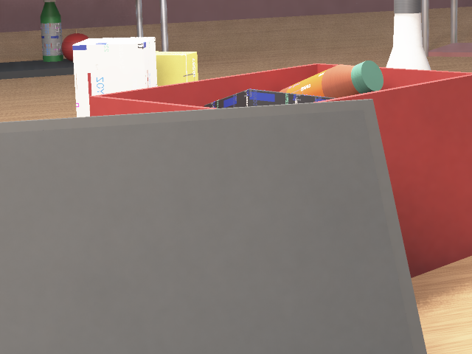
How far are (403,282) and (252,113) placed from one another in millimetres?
158

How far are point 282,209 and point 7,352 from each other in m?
0.21

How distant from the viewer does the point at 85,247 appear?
765mm

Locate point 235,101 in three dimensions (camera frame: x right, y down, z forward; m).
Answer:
(0.000, -0.066, 1.015)

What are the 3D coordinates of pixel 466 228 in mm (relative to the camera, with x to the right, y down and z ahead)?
(214, 48, 1088)

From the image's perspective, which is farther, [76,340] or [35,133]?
[35,133]

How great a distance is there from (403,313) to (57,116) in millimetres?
1426

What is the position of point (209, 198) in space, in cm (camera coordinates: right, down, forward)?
(-1.8, 1.5, 79.2)

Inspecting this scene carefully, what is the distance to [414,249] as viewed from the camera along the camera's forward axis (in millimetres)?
1032

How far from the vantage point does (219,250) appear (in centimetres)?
77.8

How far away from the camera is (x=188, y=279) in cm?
76.7

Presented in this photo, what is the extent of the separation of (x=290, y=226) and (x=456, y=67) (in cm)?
198.1

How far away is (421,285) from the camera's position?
3.319 ft

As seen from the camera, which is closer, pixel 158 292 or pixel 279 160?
pixel 158 292

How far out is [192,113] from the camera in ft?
2.68

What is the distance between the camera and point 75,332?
74.1 centimetres

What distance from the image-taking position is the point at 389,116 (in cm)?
98.4

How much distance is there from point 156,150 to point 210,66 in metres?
2.12

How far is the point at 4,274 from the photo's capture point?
29.49 inches

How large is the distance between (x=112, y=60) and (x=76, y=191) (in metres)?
0.40
